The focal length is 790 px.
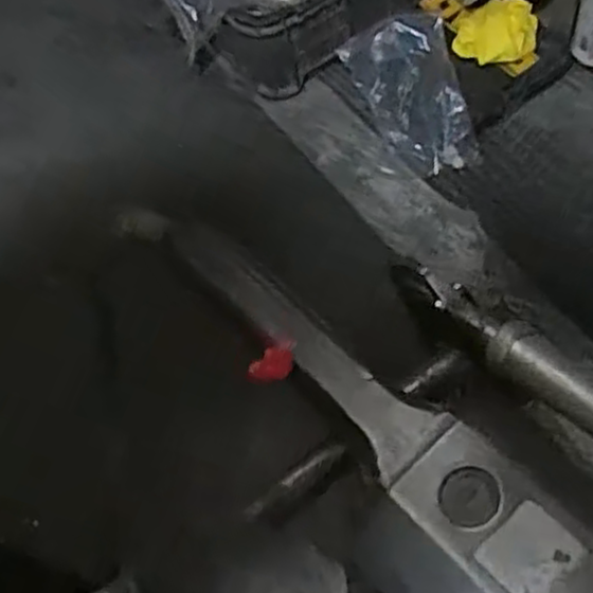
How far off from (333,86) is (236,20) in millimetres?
205

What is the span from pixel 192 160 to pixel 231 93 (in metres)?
0.185

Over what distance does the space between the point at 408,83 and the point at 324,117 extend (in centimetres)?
17.3

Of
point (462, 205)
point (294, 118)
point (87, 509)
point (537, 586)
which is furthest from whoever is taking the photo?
point (294, 118)

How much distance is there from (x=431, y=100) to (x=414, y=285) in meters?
1.023

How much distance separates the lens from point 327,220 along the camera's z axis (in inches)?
56.87

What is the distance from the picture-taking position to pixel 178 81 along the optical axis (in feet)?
5.000

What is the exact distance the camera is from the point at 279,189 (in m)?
1.482

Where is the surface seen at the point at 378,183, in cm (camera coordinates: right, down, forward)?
(14.1, -19.4, 134.8)

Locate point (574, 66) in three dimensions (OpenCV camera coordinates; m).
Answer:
(0.496, -0.411, 1.355)

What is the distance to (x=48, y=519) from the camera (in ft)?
3.871

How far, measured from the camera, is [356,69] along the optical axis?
1.369 m

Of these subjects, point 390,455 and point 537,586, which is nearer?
point 537,586

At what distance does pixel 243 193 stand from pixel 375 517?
4.104 feet

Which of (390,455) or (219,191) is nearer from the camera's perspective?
(390,455)

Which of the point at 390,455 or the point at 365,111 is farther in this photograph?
the point at 365,111

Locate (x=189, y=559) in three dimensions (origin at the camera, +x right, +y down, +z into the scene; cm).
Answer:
(-4.6, 11.4, 36.1)

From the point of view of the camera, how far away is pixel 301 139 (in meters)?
1.399

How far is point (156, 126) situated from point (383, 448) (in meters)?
1.378

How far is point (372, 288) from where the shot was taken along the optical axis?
1.447 metres

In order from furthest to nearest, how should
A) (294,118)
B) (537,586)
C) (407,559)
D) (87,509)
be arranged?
(294,118)
(87,509)
(407,559)
(537,586)

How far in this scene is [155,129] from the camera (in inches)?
63.84

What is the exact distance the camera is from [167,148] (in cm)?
162.0
